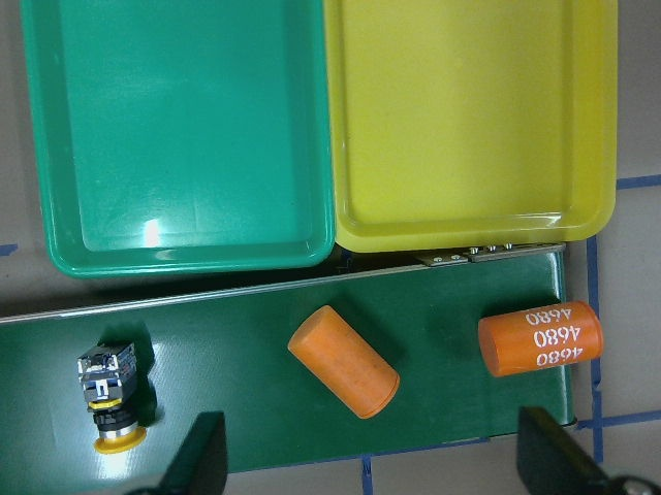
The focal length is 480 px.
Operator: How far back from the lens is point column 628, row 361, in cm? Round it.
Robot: 48
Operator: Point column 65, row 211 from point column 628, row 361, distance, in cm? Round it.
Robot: 56
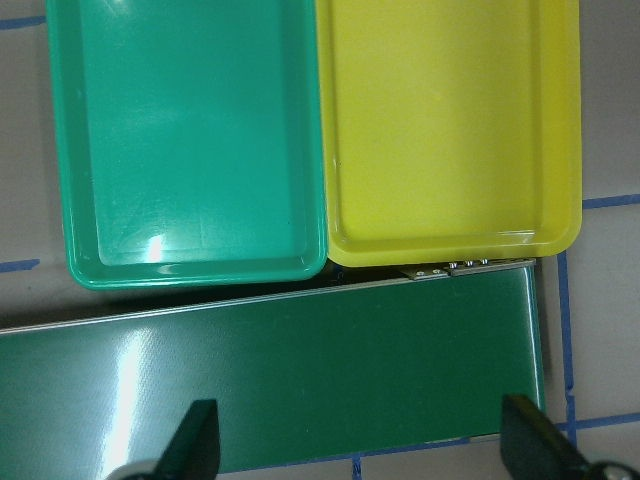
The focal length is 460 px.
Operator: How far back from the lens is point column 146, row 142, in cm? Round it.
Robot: 46
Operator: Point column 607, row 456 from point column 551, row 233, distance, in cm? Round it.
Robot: 26
